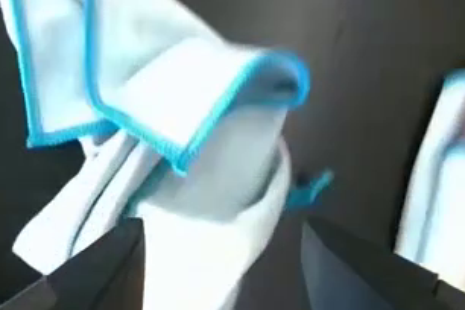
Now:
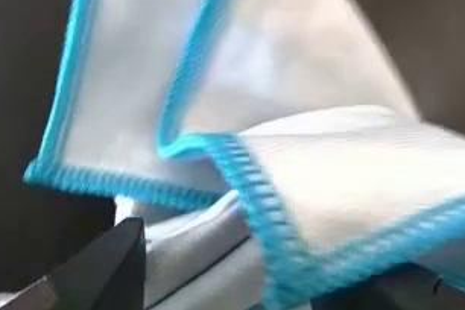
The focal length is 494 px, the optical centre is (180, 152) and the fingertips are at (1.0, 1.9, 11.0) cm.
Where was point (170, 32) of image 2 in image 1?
[73, 42]
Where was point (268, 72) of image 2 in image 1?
[131, 42]
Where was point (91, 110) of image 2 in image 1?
[49, 97]
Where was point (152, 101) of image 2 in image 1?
[79, 80]
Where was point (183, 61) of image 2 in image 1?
[86, 55]
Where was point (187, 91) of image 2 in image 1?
[94, 70]
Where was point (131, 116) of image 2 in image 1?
[72, 92]
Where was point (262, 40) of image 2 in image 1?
[123, 26]
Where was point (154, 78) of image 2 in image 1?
[74, 69]
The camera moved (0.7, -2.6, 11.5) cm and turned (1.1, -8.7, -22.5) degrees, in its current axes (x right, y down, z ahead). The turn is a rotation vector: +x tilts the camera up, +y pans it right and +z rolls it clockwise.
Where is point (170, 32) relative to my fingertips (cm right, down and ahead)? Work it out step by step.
Same point in image 1: (73, 42)
Lens distortion: small, but there's too little parallax to triangulate reliably
Depth ≈ 13.9 cm
Right of the camera = (x - centre x) × depth / focal length = (170 - 180) × 13.9 / 494 = -0.3 cm
Down from the camera = (y - centre y) × depth / focal length = (32 - 152) × 13.9 / 494 = -3.4 cm
From the fingertips = (right, down, depth) - fingertips = (-0.3, -3.4, 13.9) - (1.0, 1.9, 11.0) = (-1.3, -5.3, 2.9) cm
Between the fingers? no
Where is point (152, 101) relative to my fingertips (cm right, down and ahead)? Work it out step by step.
Same point in image 1: (79, 80)
Lens distortion: small, but there's too little parallax to triangulate reliably
Depth ≈ 13.8 cm
Right of the camera = (x - centre x) × depth / focal length = (152 - 180) × 13.8 / 494 = -0.8 cm
Down from the camera = (y - centre y) × depth / focal length = (101 - 152) × 13.8 / 494 = -1.4 cm
From the fingertips = (right, down, depth) - fingertips = (-0.8, -1.4, 13.8) - (1.0, 1.9, 11.0) = (-1.8, -3.3, 2.8) cm
Between the fingers? no
